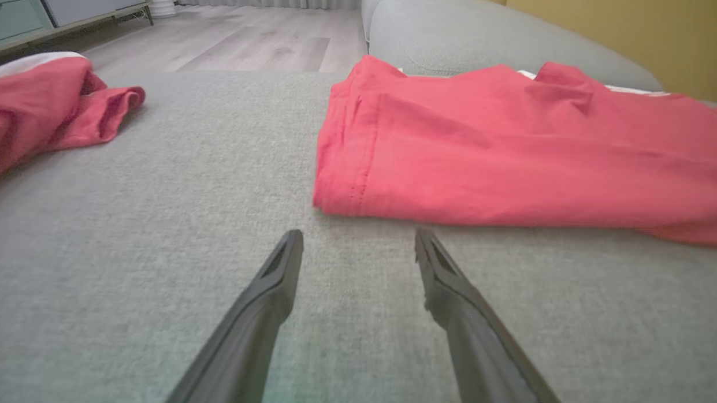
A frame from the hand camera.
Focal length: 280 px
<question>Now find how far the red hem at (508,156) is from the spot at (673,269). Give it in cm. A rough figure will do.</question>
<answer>about 10 centimeters</answer>
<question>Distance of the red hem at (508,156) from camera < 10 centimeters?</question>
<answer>nope</answer>
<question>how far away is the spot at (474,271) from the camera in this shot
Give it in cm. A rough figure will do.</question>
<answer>about 12 centimeters</answer>
